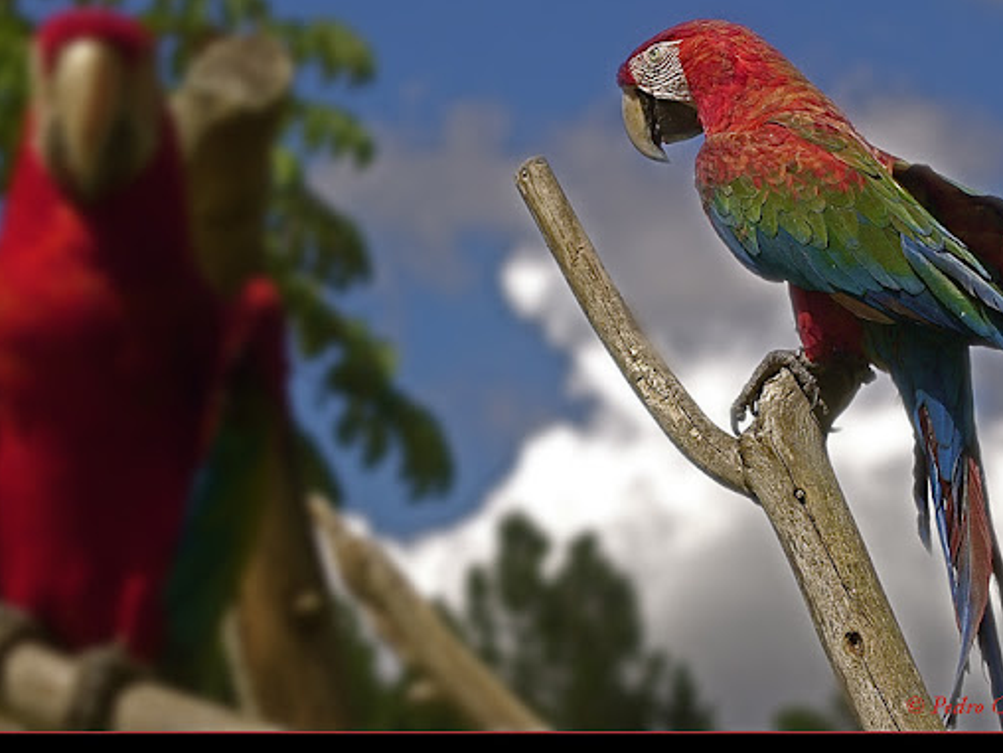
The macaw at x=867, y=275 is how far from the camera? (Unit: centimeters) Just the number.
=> 172
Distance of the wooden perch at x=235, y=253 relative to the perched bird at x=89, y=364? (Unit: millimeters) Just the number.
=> 152
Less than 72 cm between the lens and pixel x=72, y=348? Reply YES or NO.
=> NO
